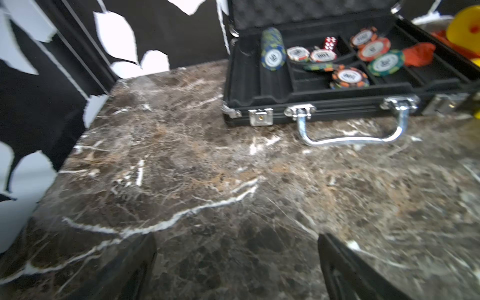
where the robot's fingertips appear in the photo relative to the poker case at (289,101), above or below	below
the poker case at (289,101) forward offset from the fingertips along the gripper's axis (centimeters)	14
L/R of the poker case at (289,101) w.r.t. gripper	right
